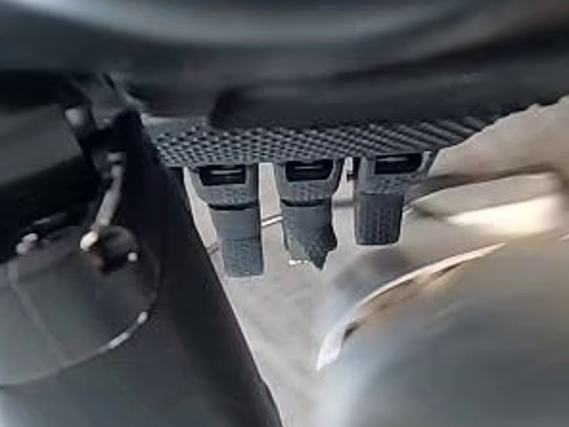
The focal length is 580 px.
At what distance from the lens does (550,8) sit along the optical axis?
0.187ft

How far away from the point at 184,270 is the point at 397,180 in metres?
0.079

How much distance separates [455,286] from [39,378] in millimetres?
126

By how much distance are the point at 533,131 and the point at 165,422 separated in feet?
1.998

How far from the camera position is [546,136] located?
60.6cm

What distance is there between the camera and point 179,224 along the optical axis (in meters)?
0.066

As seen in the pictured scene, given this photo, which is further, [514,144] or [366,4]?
[514,144]

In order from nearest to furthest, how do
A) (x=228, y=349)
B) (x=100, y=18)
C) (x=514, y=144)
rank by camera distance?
(x=100, y=18) → (x=228, y=349) → (x=514, y=144)

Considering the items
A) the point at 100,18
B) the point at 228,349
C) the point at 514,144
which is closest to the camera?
the point at 100,18

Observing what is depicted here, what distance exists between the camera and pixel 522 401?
0.112 m

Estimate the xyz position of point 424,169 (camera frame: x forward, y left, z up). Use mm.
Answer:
(132, -30, 9)

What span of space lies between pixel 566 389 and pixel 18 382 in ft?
0.317

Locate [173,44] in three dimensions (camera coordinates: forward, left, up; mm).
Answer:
(53, 10, 14)

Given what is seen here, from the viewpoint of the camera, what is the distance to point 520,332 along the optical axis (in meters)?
0.129

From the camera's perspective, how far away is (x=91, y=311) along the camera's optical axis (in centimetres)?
5.8

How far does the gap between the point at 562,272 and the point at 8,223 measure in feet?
0.412

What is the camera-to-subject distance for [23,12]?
0.049 meters

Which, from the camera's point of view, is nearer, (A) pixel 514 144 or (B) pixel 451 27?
(B) pixel 451 27

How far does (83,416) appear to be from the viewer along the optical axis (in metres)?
0.061

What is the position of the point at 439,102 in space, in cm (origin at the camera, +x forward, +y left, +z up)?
(6.8, -1.7, 1.2)

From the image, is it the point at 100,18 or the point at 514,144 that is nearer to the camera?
the point at 100,18

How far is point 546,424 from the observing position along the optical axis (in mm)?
104

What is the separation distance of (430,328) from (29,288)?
115mm
